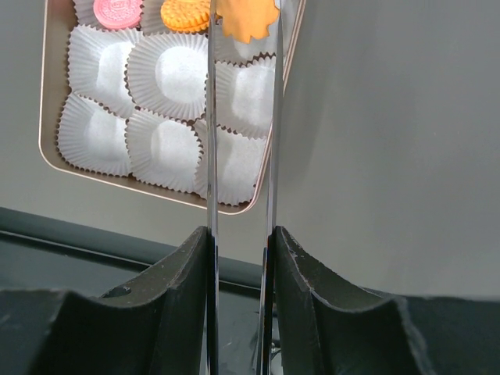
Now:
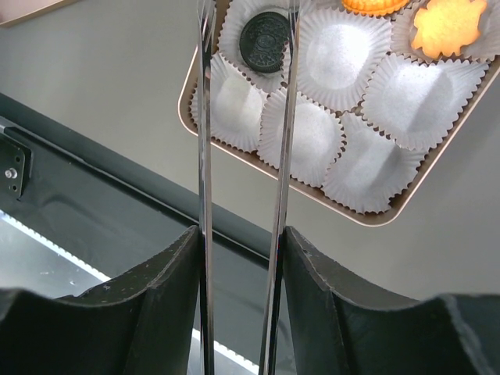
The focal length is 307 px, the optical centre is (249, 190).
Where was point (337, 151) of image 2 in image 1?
[198, 155]
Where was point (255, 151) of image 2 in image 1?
[131, 174]
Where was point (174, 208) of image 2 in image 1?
[82, 248]
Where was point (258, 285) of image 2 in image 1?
hidden
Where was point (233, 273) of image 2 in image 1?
hidden
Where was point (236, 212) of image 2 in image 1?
[139, 236]
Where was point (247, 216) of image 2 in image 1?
[150, 236]
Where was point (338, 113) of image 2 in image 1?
[191, 122]
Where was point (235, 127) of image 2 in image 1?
[113, 156]
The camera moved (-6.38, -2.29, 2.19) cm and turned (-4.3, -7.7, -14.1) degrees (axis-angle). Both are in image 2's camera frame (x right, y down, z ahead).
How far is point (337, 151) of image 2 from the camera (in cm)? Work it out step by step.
Match in image 1: (198, 155)
Lens distortion: small
With the camera's turn undone = (198, 155) rotated by (4.3, 7.7, 14.1) degrees = (252, 126)
Shift in x = 252 − 337 = -85 px
Pixels from centre = 252 − 249 = 3 px
Depth = (focal length × move right − pixels from centre × move ahead) / shift = (307 × (-6.38) − 3 × 2.19) / (-85) = (-1958.66 − 6.57) / (-85) = -1965.23 / (-85) = 23.1 cm
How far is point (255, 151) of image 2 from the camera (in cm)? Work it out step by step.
Match in image 1: (131, 174)
Lens distortion: small
With the camera's turn undone = (131, 174) rotated by (4.3, 7.7, 14.1) degrees = (185, 129)
Shift in x = 185 − 255 = -70 px
Pixels from centre = 185 − 249 = -64 px
Depth = (focal length × move right − pixels from centre × move ahead) / shift = (307 × (-6.38) − (-64) × 2.19) / (-70) = (-1958.66 − (-140.16)) / (-70) = -1818.5 / (-70) = 26.0 cm
